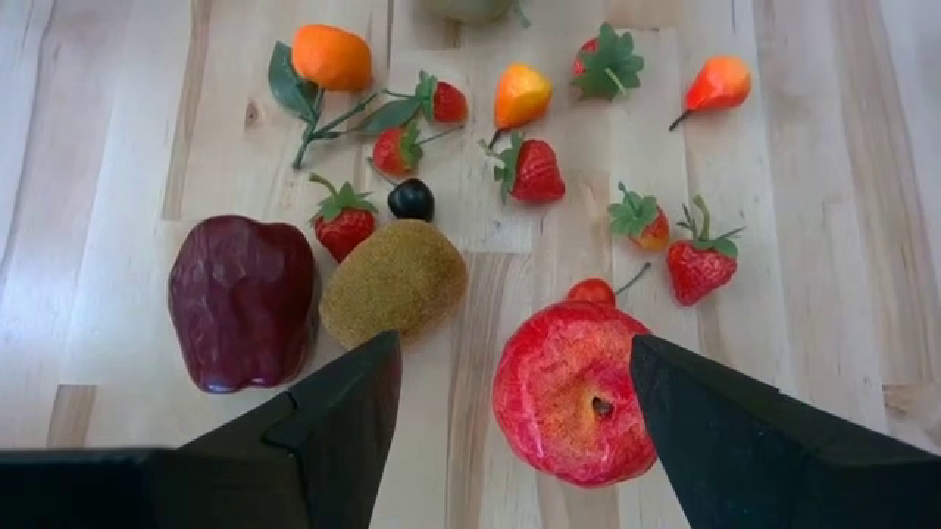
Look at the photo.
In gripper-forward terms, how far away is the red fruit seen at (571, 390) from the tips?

60 millimetres

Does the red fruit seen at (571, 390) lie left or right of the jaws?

Right

